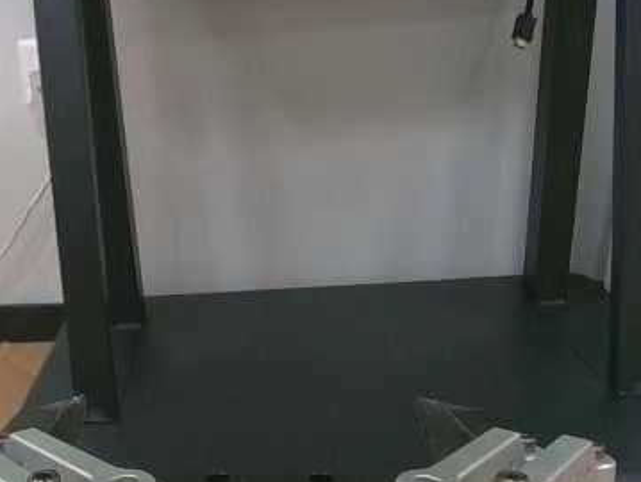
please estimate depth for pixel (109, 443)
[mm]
That's 631 millimeters.
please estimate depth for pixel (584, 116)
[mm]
That's 826 millimeters.
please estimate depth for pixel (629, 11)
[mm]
That's 653 millimeters.
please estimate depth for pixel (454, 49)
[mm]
That's 906 millimeters.
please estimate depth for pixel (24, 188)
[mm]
That's 924 millimeters.
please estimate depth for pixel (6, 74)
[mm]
That's 870 millimeters.
